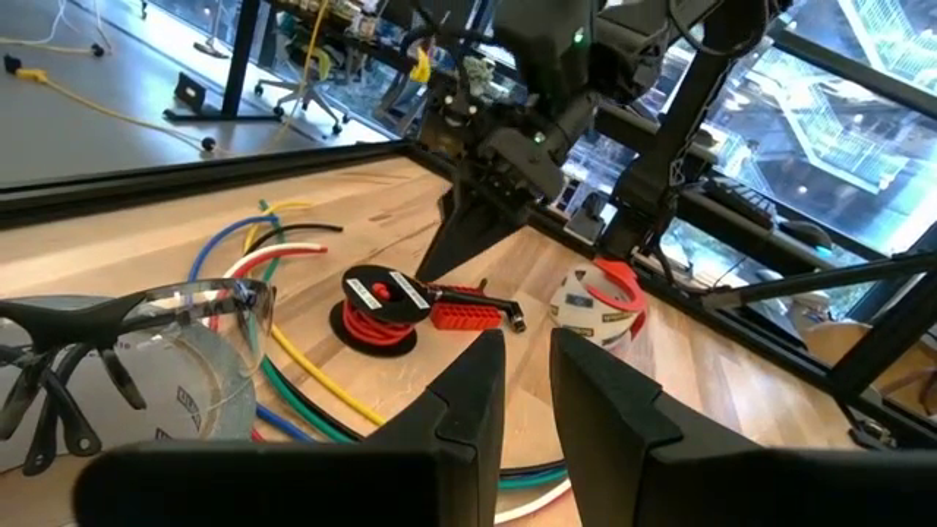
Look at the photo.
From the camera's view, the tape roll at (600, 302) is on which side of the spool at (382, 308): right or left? right
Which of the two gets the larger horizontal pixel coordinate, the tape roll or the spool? the tape roll
